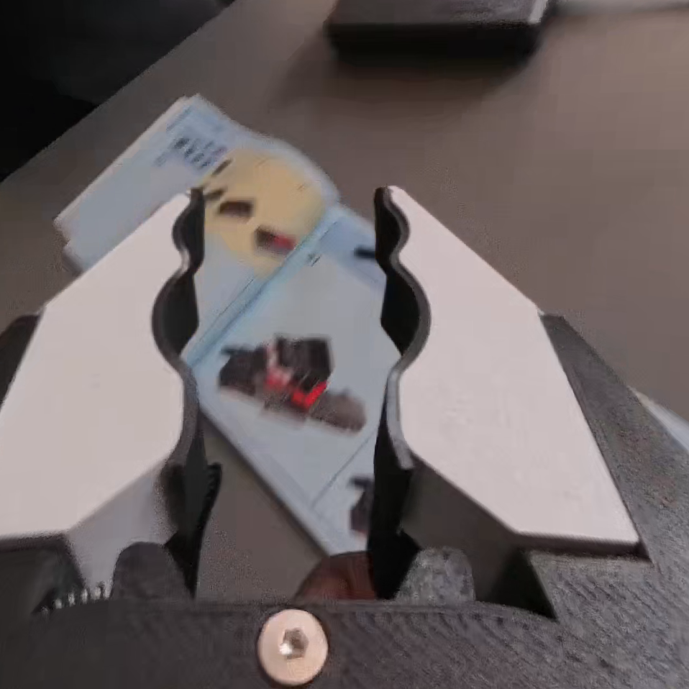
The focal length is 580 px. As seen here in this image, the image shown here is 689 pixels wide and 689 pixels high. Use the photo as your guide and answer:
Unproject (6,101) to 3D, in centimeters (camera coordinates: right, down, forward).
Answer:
(-27.0, -19.5, 41.0)

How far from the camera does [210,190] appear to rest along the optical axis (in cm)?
31.5

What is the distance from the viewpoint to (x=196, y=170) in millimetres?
350

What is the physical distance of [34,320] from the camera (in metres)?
0.088

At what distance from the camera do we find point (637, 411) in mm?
86

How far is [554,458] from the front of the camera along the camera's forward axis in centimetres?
7.8

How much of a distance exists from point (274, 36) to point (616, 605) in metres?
0.407

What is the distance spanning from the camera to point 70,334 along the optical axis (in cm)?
8.6

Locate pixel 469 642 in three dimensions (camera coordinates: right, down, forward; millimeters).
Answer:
(10, 25, 58)

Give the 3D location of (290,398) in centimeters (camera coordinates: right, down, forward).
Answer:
(-2.8, 2.2, 28.0)

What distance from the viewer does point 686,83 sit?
273 millimetres

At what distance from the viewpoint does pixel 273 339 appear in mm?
294

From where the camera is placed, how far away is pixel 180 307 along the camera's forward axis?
102mm
